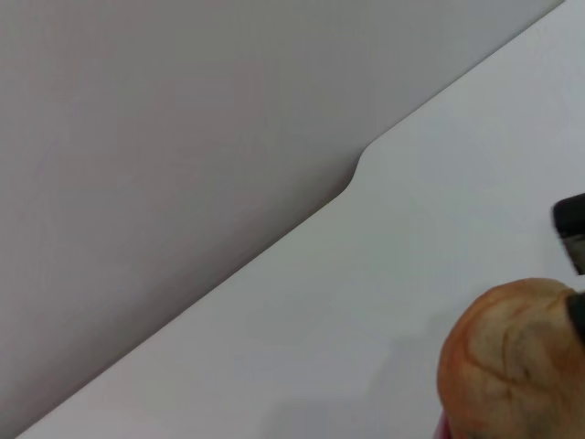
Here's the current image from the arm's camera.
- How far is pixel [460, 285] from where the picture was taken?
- about 38.5 centimeters
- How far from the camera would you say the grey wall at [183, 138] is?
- about 35.5 centimeters
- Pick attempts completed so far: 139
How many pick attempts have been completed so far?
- 139 pick attempts
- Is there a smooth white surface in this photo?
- Yes, there is.
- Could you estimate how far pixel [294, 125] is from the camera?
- about 41.8 centimeters
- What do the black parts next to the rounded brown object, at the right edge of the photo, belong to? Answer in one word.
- Gripper
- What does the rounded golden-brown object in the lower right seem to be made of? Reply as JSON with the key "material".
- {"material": "bread"}
